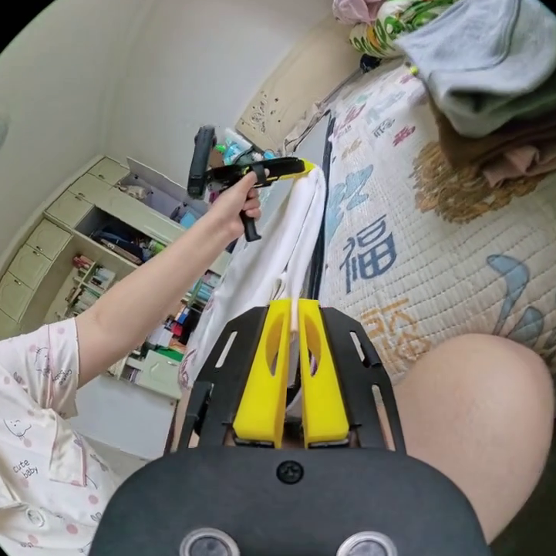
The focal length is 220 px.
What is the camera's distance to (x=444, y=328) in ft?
0.457

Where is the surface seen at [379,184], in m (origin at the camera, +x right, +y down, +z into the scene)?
(0.146, -0.142, 0.291)

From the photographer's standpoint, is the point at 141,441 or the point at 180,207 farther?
the point at 180,207

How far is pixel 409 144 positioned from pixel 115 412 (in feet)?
11.673

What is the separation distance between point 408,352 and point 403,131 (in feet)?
1.211

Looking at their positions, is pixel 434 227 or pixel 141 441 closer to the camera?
pixel 434 227

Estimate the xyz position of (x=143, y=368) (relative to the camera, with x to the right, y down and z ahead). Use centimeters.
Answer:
(-154.8, 96.9, 206.7)

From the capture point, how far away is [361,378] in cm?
6.9

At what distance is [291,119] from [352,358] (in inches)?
94.72

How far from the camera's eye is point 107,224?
2.462 metres

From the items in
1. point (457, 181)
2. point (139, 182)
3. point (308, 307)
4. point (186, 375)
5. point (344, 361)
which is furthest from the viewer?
point (139, 182)

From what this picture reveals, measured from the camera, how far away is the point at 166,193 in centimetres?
301.1

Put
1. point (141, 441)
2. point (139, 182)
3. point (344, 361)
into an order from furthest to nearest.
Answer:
point (139, 182) → point (141, 441) → point (344, 361)

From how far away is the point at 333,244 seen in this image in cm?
31.6

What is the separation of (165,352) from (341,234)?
274.3cm

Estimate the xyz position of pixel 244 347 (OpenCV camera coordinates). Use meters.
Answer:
(-0.014, 0.028, 0.086)

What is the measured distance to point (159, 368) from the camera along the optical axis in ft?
7.098

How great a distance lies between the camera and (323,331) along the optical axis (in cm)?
9.4

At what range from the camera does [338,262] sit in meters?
0.283

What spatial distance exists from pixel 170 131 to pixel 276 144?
138.5 centimetres

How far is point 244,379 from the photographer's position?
72 mm

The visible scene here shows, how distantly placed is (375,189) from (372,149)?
0.145 meters

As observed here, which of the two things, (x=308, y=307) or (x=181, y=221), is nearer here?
(x=308, y=307)
